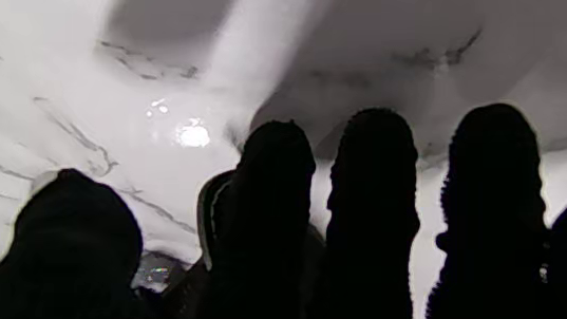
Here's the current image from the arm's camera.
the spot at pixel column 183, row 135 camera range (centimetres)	15.1
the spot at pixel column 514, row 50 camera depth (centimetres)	10.8
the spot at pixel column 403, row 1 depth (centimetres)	10.5
